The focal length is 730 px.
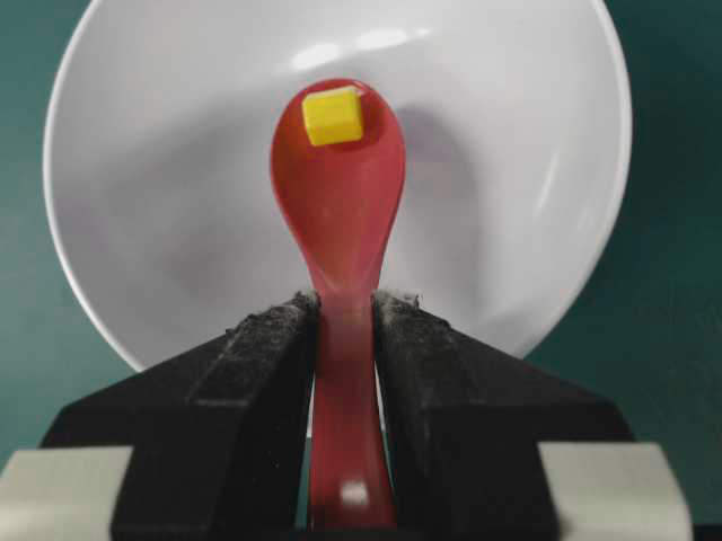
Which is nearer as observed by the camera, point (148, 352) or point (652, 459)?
point (652, 459)

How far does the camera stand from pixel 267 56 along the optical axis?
24.0cm

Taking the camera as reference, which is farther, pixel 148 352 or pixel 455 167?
pixel 455 167

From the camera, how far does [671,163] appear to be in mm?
230

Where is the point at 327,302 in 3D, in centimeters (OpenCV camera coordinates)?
(-0.6, 0.5, 16.6)

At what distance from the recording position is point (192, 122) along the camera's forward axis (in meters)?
0.235

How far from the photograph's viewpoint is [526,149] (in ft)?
0.714

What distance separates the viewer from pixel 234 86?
240 mm

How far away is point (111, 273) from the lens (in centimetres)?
20.0

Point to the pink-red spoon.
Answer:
[339,193]

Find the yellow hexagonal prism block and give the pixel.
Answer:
(334, 115)

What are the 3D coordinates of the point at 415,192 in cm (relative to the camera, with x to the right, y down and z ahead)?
(1.9, -2.9, 23.6)

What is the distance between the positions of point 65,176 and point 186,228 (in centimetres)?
4.0

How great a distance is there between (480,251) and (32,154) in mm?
169

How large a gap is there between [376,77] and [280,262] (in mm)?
69

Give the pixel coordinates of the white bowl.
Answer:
(134, 225)

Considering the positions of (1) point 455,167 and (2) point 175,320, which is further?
(1) point 455,167

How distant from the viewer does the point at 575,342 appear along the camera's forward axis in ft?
0.756

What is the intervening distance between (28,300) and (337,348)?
0.513ft

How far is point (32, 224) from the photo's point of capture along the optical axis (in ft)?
0.882
